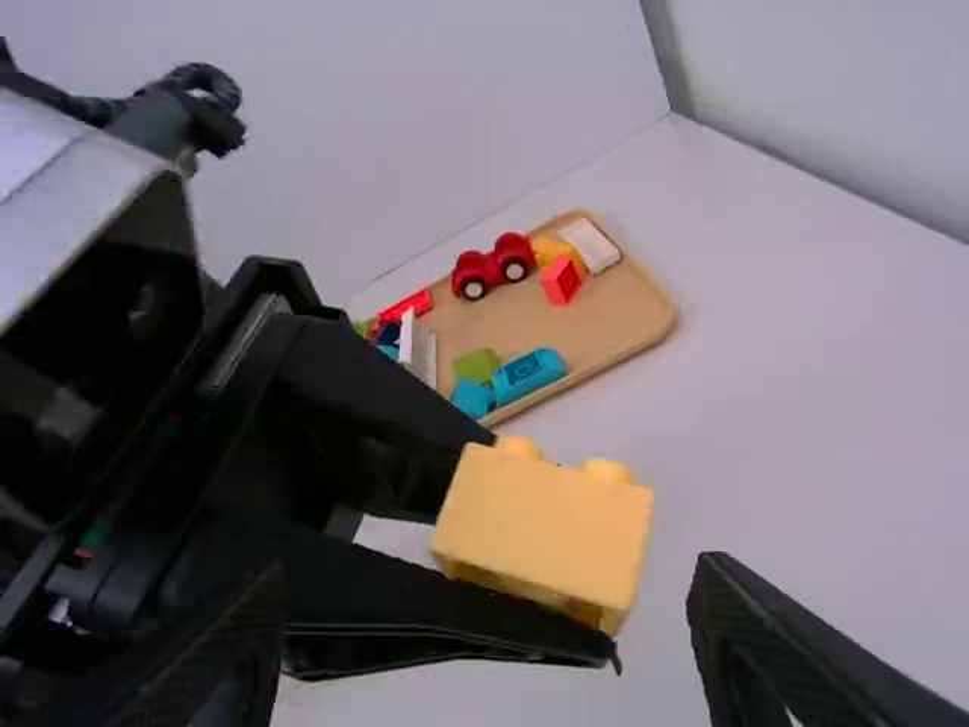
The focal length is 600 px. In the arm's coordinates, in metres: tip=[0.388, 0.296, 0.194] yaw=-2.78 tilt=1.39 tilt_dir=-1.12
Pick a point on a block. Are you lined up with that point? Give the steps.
Block: pixel (533, 529)
Where the gripper would land if lowered vertically: (490, 588)
Error right in the image ≈ 0.010 m
Error up in the image ≈ 0.005 m
Image right, in the arm's axes = (cos(yaw), sin(yaw)) = (cos(-2.78), sin(-2.78)) = (-0.935, -0.354)
Image up, in the arm's axes = (-sin(yaw), cos(yaw)) = (0.354, -0.935)
Move = error right · image right + error up · image up = 0.010 · (-0.935, -0.354) + 0.005 · (0.354, -0.935) = (-0.008, -0.008) m
Goal = tip + move = (0.388, 0.296) + (-0.008, -0.008) = (0.380, 0.288) m
Distance to move = √((-0.008)² + (-0.008)²) = 0.011 m
Lined up (within 0.02 m)? 0.011 < 0.02, so yes
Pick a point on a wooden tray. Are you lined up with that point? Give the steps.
Wooden tray: pixel (621, 314)
Where the gripper would land if lowered vertically: (490, 588)
Error right in the image ≈ 0.023 m
Error up in the image ≈ 0.383 m
Image right, in the arm's axes = (cos(yaw), sin(yaw)) = (cos(-2.78), sin(-2.78)) = (-0.935, -0.354)
Image up, in the arm's axes = (-sin(yaw), cos(yaw)) = (0.354, -0.935)
Move = error right · image right + error up · image up = 0.023 · (-0.935, -0.354) + 0.383 · (0.354, -0.935) = (0.114, -0.366) m
Goal = tip + move = (0.388, 0.296) + (0.114, -0.366) = (0.502, -0.070) m
Distance to move = √(0.114² + (-0.366)²) = 0.383 m
Lined up (within 0.02 m)? 0.383 ≥ 0.02, so no
